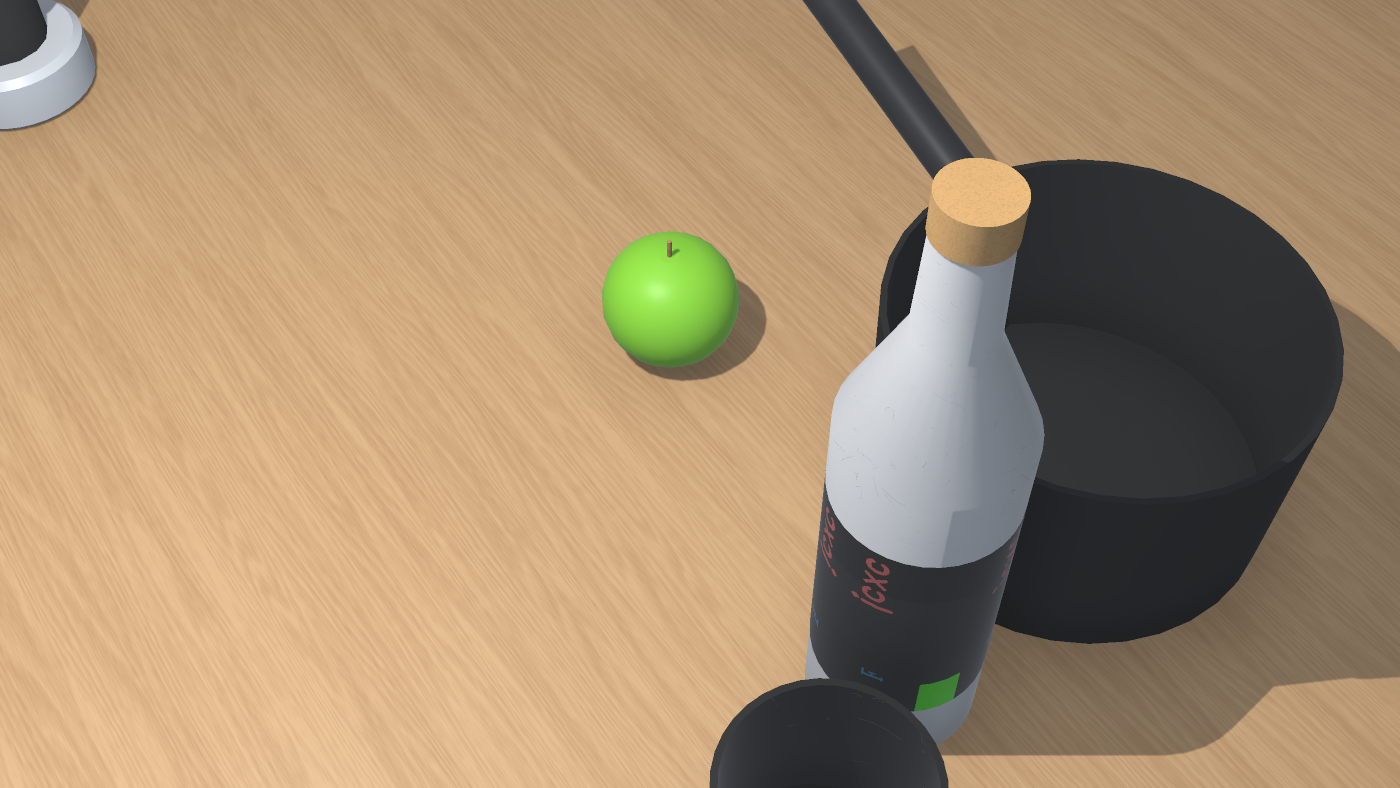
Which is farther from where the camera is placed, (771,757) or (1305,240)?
(1305,240)

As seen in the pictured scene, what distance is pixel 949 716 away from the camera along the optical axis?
2.248 ft

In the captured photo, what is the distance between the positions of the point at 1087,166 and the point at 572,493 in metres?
0.293

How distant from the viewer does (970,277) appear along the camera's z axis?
49.8 cm

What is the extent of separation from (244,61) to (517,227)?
22.7cm

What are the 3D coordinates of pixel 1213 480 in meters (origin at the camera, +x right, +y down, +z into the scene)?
(0.250, 0.042, 0.787)

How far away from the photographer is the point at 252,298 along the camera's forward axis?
86.7 cm

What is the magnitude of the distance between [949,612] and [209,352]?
0.434 meters

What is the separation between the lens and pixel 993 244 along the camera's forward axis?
486 mm

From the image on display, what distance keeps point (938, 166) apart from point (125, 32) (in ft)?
1.777

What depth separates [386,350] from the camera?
84.4cm

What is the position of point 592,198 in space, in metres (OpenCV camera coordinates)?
(-0.061, -0.111, 0.915)

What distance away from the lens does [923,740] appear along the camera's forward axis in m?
0.606

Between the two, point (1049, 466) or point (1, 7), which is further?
point (1, 7)

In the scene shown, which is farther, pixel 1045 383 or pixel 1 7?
pixel 1 7

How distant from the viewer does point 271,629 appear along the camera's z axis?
0.739m

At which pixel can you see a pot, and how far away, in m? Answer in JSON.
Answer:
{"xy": [1131, 372], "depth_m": 0.830}

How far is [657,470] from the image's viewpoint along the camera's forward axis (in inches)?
31.31
